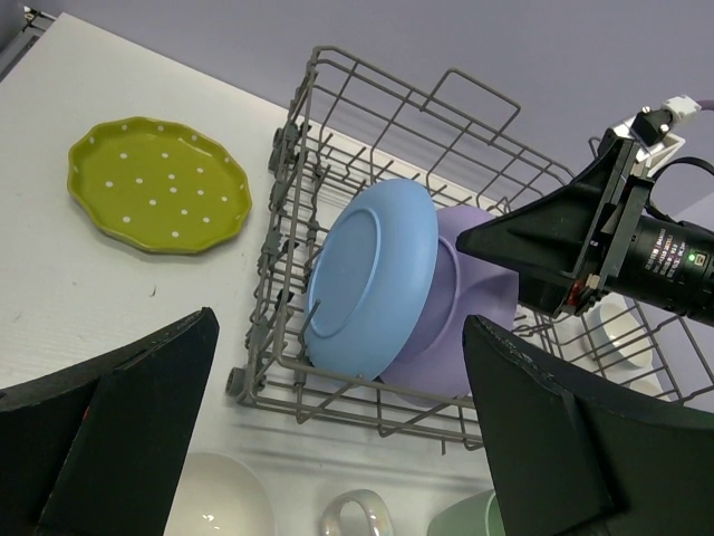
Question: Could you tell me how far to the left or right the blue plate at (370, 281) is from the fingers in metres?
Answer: right: 0.016 m

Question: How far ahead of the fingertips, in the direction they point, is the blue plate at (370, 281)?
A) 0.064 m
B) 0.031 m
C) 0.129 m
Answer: C

